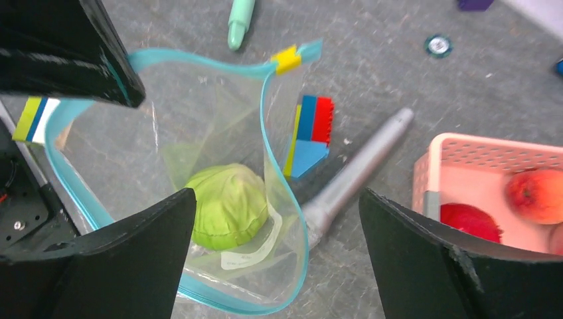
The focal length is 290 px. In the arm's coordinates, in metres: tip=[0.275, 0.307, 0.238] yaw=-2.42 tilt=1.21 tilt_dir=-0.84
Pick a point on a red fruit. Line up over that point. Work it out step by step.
Red fruit: pixel (534, 186)
Where the gripper would land: (283, 230)
Gap right in the picture ≈ 0.279 m
Gap up in the picture ≈ 0.042 m
Picture right, in the arm's axes = (cos(yaw), sin(yaw)) = (cos(-2.42), sin(-2.42)) = (-0.751, -0.661)
Picture up, in the arm's axes = (-sin(yaw), cos(yaw)) = (0.661, -0.751)
Move = gap right × picture right + gap up × picture up = 0.279 × (-0.751, -0.661) + 0.042 × (0.661, -0.751) = (-0.182, -0.216) m
New position = tip + move = (0.275, 0.307) + (-0.182, -0.216) = (0.093, 0.091) m
Length of the move = √((-0.182)² + (-0.216)²) = 0.282 m
Lined up to begin with (within 0.02 m)? 0.282 ≥ 0.02, so no
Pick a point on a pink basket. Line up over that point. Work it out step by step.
Pink basket: pixel (468, 164)
Where the gripper would land: (283, 230)
Gap right in the picture ≈ 0.232 m
Gap up in the picture ≈ 0.077 m
Picture right, in the arm's axes = (cos(yaw), sin(yaw)) = (cos(-2.42), sin(-2.42)) = (-0.751, -0.661)
Picture up, in the arm's axes = (-sin(yaw), cos(yaw)) = (0.661, -0.751)
Move = gap right × picture right + gap up × picture up = 0.232 × (-0.751, -0.661) + 0.077 × (0.661, -0.751) = (-0.123, -0.211) m
New position = tip + move = (0.275, 0.307) + (-0.123, -0.211) = (0.152, 0.096) m
Length of the move = √((-0.123)² + (-0.211)²) = 0.244 m
Lined up to begin with (within 0.02 m)? 0.244 ≥ 0.02, so no
